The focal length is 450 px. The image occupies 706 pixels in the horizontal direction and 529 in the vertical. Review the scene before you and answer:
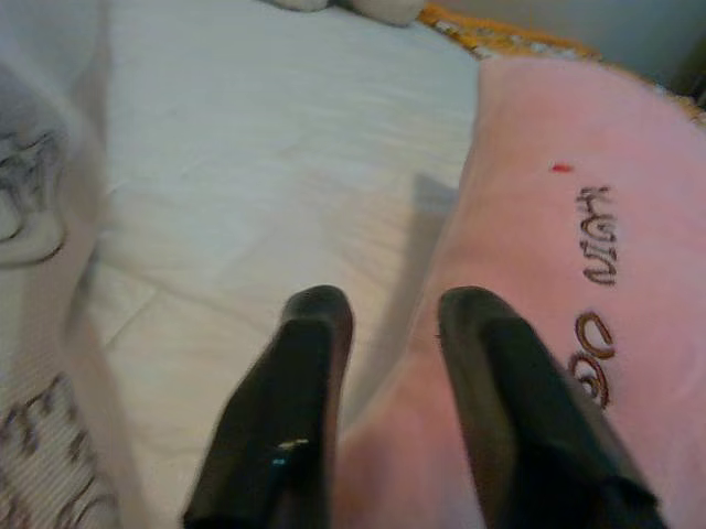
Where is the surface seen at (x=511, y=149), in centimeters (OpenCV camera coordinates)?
(9.2, -7.2, 26.7)

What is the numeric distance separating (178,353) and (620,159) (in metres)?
0.27

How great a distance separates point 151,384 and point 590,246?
22.6 centimetres

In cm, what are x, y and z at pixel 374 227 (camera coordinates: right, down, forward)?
(1.6, -3.8, 41.0)

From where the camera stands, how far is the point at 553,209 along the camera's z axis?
219 mm

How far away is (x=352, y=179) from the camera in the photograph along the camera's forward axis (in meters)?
0.47

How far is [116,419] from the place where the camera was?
212 mm

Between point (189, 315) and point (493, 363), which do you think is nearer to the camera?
point (493, 363)

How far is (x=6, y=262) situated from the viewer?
5.68 inches

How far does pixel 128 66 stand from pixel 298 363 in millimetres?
569

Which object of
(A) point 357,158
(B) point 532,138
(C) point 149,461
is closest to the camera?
(C) point 149,461

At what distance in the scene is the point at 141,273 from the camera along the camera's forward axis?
0.944 ft

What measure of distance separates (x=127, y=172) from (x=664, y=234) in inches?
14.56

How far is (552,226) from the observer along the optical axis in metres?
0.21

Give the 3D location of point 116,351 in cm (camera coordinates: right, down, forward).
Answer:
(-13.0, 4.4, 24.0)

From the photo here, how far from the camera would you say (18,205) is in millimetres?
159

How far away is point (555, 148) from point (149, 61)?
50.0 cm

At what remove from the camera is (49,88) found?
217 mm

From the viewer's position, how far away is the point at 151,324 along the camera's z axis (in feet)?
0.86

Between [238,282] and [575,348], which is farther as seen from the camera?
[238,282]

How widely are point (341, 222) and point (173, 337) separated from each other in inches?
7.36

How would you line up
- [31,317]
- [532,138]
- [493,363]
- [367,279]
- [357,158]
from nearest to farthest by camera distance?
1. [493,363]
2. [31,317]
3. [532,138]
4. [367,279]
5. [357,158]

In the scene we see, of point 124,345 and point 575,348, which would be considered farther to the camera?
point 124,345
